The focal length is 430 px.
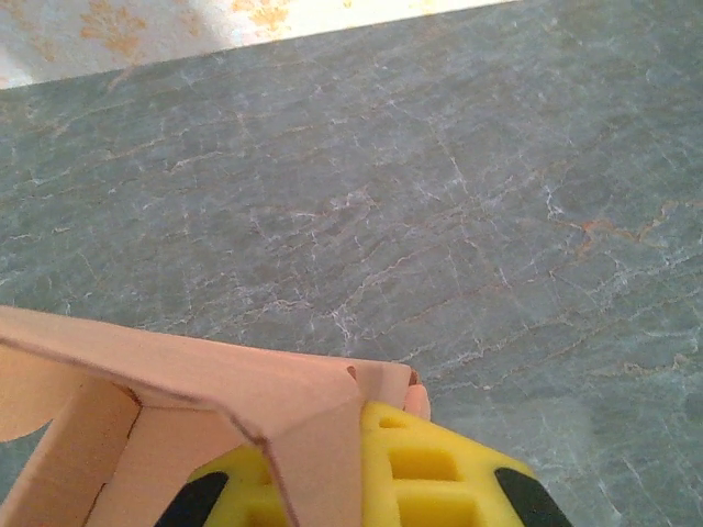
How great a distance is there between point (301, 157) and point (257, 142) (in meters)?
0.042

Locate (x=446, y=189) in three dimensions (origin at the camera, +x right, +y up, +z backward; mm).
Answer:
(58, 45, -276)

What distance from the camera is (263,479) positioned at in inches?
2.49

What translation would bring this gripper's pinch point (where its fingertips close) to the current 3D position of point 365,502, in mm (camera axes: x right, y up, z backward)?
(1, 3, 37)

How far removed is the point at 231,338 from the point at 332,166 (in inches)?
5.38

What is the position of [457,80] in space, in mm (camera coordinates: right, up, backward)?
(80, 141, -335)

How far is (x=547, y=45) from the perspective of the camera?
345mm

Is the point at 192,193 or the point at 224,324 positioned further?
the point at 192,193

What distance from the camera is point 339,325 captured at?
233 mm

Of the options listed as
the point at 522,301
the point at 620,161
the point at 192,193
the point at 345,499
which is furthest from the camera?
the point at 192,193

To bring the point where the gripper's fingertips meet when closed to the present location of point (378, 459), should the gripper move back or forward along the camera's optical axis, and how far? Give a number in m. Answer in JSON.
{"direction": "back", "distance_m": 0.026}

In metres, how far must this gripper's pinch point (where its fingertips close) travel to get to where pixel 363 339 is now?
0.133

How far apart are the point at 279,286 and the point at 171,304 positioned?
6.6 centimetres

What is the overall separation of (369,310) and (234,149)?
174mm

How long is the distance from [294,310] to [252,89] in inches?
8.69

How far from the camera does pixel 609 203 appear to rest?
9.96 inches

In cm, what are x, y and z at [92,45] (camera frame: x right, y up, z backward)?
(-24.6, 20.0, -39.7)

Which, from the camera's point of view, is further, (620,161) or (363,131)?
(363,131)

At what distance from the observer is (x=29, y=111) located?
0.396 m

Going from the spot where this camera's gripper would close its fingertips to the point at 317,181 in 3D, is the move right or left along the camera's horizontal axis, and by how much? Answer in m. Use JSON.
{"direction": "left", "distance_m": 0.026}

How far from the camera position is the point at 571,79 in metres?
0.318

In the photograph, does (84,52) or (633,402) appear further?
(84,52)

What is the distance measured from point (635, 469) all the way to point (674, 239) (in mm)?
128

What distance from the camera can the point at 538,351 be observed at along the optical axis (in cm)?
21.0

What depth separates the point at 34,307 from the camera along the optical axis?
267 mm

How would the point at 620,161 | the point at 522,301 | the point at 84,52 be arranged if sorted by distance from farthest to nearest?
the point at 84,52
the point at 620,161
the point at 522,301

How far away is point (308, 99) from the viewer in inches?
13.67
